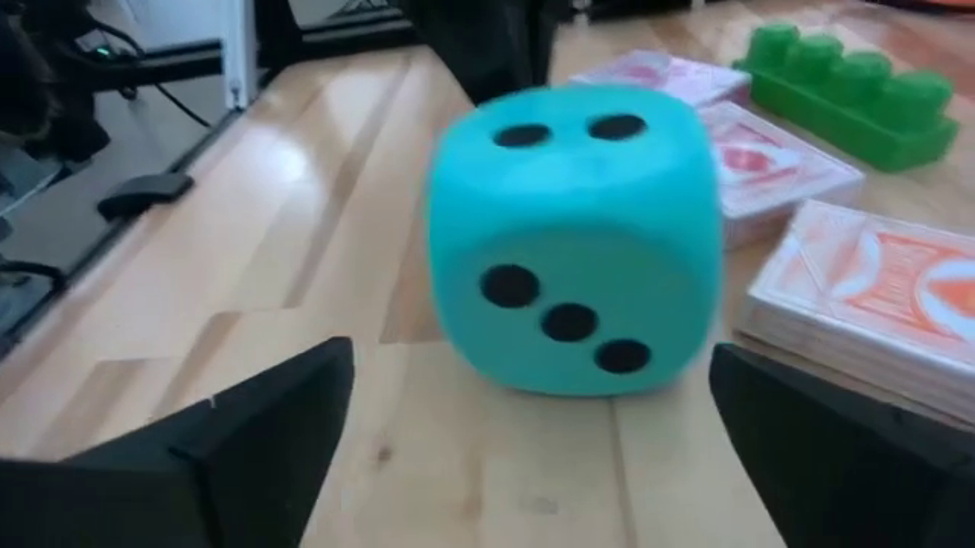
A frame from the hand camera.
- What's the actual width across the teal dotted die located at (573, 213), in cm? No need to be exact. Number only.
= 7
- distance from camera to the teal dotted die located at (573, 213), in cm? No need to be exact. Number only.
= 11
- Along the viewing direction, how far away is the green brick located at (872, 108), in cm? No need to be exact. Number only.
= 24
